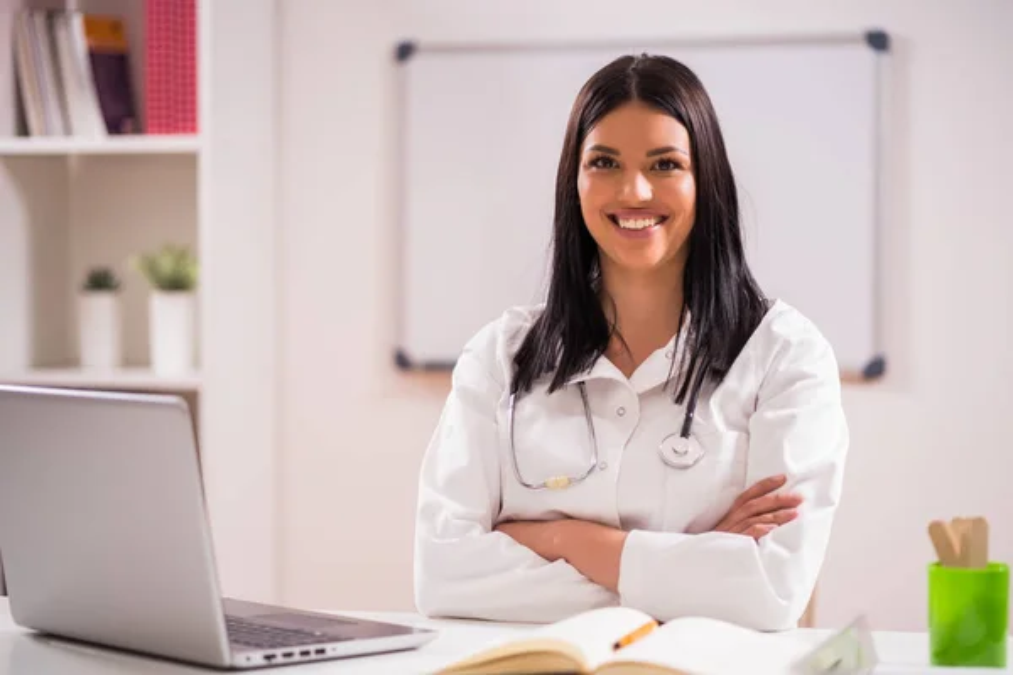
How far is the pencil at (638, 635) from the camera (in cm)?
144.1
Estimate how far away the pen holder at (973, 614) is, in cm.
148.6
